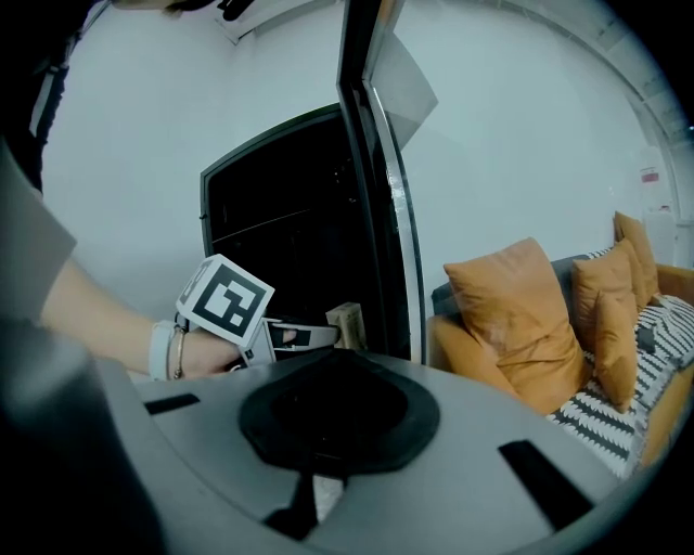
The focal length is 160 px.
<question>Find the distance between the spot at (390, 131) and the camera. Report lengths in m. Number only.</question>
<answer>0.131</answer>
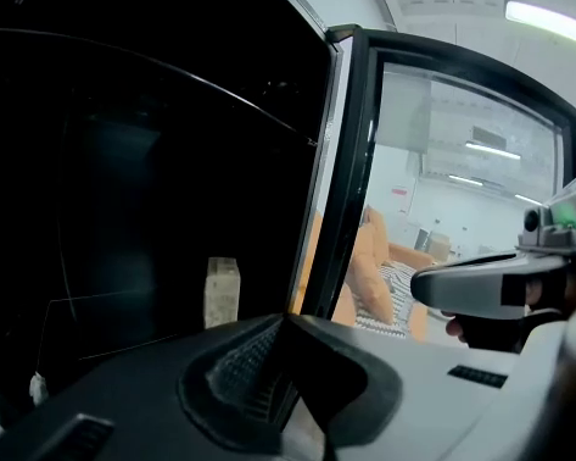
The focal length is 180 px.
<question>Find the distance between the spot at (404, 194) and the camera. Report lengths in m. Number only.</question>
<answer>2.059</answer>
